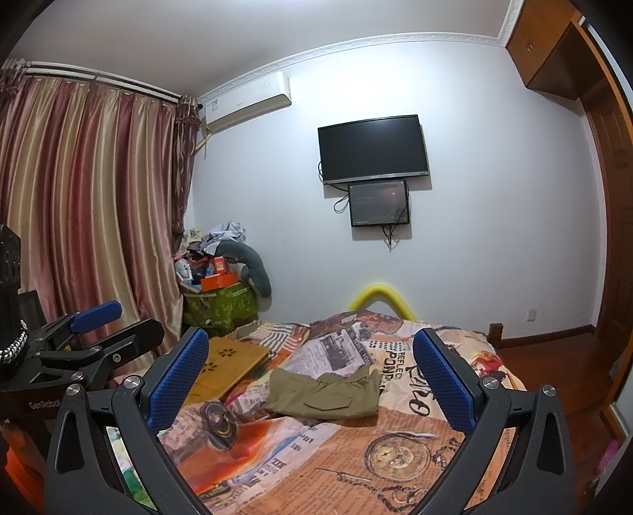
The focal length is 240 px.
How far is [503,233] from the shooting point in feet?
4.210

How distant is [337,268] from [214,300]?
0.910 meters

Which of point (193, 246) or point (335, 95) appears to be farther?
point (193, 246)

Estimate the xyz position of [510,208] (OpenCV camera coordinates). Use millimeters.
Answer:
(1391, -380, 1235)

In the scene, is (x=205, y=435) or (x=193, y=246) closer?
(x=205, y=435)

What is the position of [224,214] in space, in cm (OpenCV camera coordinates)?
(-74.6, -43.2, 204.0)

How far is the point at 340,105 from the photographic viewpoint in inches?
60.84

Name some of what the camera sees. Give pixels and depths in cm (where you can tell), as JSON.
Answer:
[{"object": "striped pink-and-gold satin curtain", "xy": [87, 214]}, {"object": "black flat TV", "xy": [372, 149], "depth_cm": 145.4}, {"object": "smaller dark screen", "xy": [378, 204], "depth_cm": 151.2}, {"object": "flower cutout", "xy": [227, 352], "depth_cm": 95.6}, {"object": "green patterned fabric bin", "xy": [222, 307], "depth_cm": 160.6}]

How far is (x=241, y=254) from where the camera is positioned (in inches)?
71.03

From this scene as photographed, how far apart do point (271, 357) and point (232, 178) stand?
61.70 inches

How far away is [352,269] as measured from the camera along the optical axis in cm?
172.0

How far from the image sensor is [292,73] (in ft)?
5.301

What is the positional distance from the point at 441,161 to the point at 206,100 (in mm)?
2247

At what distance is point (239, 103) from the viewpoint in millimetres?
1693

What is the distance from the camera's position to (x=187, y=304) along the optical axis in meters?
1.719

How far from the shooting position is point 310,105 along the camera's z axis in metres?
1.625

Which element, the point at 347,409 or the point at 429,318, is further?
the point at 429,318

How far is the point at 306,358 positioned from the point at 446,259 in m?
1.194
